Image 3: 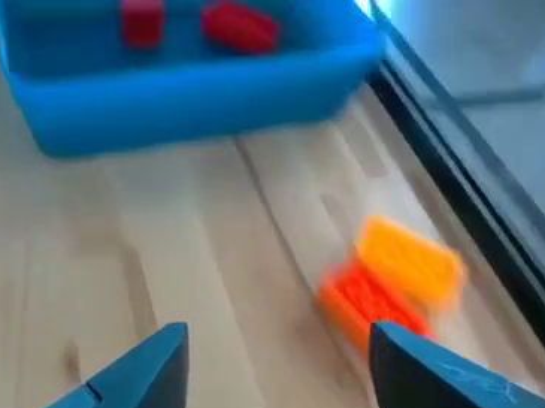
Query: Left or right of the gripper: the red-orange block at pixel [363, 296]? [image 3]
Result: right
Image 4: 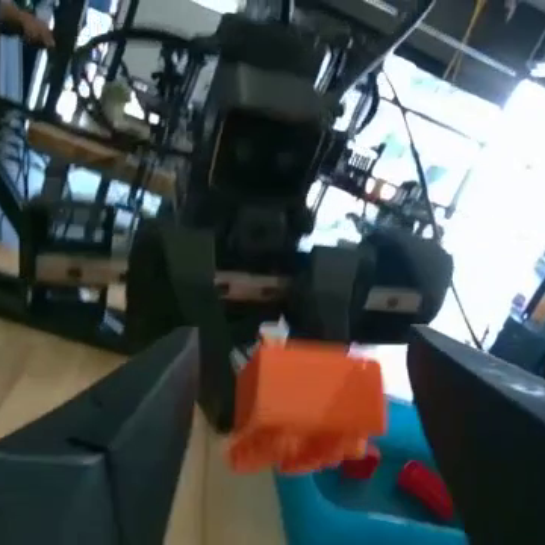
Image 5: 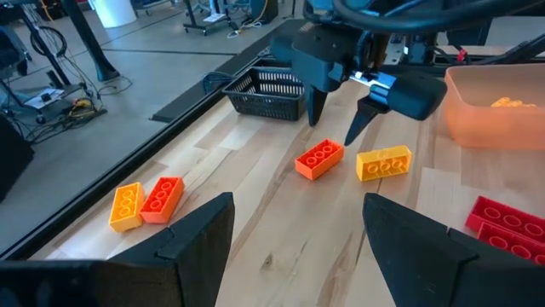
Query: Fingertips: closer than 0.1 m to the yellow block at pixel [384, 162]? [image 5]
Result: no
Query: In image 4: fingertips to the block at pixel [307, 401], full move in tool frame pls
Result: 0.001 m left; 0.012 m down; 0.001 m back
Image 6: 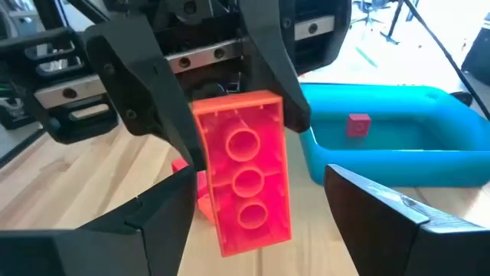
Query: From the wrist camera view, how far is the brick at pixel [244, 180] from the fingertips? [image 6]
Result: 0.014 m
